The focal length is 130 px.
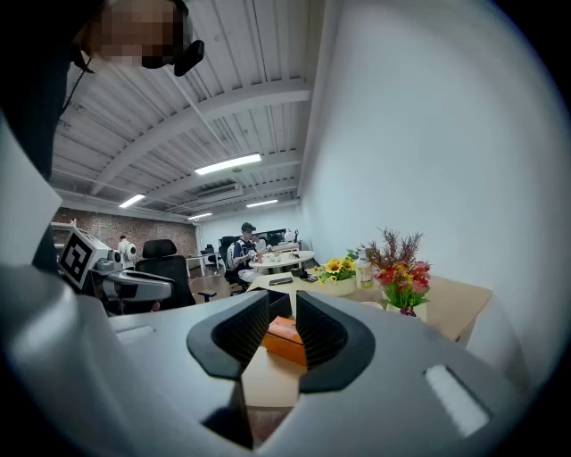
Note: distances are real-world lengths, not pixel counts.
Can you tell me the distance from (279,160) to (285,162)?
15.6 cm

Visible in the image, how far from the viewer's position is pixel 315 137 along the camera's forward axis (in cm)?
202.5

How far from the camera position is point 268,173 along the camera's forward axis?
396.7 cm

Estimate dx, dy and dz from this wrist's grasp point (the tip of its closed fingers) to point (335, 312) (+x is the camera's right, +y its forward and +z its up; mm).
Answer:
(38, -35, -1)

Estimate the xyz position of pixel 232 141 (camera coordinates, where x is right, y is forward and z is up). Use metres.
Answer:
(-1.043, 2.324, 1.669)

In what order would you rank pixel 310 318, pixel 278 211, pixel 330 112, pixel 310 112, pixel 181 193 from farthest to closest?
pixel 278 211
pixel 181 193
pixel 310 112
pixel 330 112
pixel 310 318

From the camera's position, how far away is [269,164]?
3004 millimetres

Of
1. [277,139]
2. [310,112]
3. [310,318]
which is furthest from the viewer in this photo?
[277,139]

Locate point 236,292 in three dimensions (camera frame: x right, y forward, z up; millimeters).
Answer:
(-962, 2449, -1349)

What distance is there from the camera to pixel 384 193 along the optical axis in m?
0.836

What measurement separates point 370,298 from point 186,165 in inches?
148.70

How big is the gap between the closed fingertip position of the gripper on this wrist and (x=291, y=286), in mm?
774

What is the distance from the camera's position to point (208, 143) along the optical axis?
85.26 inches

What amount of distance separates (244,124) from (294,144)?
1253 mm

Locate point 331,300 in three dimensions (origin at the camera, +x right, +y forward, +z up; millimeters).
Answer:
(35, 90, -56)

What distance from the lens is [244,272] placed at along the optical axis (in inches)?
81.38

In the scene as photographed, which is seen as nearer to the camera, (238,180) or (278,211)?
(238,180)

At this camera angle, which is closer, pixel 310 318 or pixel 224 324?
pixel 224 324

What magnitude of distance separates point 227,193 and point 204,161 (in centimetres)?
132.9

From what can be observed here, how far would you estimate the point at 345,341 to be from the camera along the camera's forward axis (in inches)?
1.95

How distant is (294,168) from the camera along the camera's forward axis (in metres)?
3.936

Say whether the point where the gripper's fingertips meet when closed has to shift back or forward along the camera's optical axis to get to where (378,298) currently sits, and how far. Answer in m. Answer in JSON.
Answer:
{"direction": "forward", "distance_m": 0.341}

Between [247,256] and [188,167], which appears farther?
[188,167]

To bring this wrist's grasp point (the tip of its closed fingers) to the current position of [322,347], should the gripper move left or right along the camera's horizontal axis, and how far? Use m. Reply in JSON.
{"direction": "right", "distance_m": 0.033}

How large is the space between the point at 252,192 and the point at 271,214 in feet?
3.526

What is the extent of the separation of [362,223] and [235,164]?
2.136 meters

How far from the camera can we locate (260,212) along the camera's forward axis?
194.14 inches
